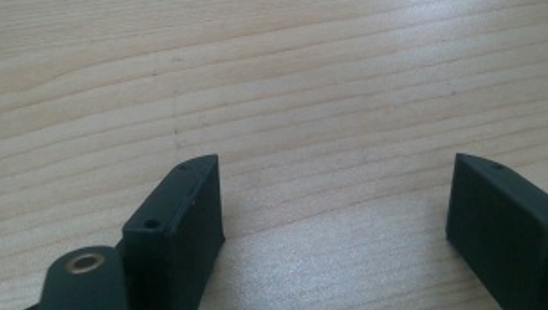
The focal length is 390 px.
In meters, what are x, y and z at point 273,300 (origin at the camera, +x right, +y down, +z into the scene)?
(0.000, 0.039, 0.104)

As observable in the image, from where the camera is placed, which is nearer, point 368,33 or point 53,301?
point 53,301

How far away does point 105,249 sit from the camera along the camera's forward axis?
71 millimetres

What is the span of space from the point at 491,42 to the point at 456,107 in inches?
1.39

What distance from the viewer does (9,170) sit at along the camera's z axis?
0.416ft

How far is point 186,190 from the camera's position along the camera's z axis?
0.262 feet

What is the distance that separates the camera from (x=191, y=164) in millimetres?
92

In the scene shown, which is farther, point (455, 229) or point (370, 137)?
point (370, 137)

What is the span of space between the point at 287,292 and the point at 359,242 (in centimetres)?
2.5

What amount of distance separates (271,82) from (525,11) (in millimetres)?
107

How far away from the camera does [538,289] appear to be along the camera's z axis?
0.214 feet

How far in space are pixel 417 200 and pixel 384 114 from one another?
0.032 metres

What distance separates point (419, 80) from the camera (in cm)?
13.7

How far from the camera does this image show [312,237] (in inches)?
4.39

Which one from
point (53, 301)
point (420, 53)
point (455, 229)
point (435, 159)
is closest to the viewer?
point (53, 301)

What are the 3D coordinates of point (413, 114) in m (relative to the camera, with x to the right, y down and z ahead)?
(0.047, -0.014, 0.130)

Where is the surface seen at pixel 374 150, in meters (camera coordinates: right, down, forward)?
(0.032, -0.001, 0.124)

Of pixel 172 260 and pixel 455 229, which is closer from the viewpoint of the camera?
pixel 172 260

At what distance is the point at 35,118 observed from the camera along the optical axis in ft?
0.447

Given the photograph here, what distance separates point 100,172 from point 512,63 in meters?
0.148

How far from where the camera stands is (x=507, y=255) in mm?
72

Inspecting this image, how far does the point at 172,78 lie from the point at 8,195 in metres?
0.063

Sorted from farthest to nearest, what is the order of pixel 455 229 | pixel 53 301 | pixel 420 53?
pixel 420 53
pixel 455 229
pixel 53 301
